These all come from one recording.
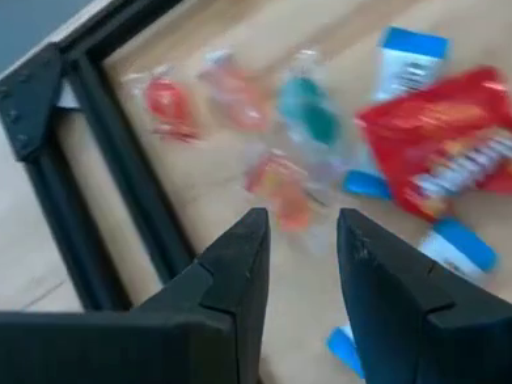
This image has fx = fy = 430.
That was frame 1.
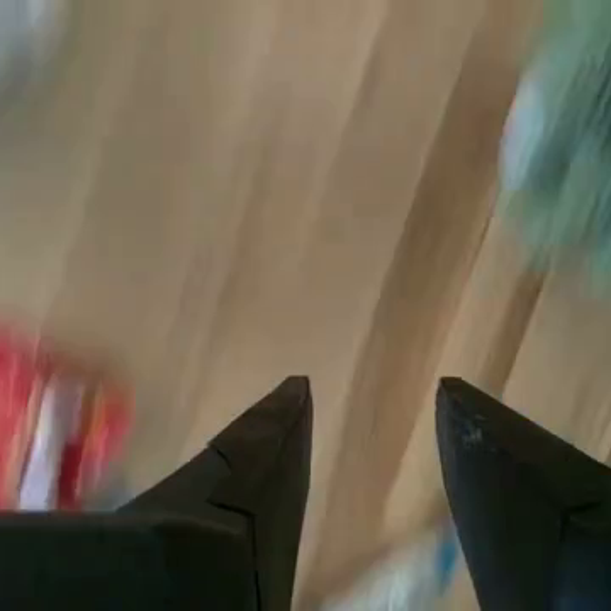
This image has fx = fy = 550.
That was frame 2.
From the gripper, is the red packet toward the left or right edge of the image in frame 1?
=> right
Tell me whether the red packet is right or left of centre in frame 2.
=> left
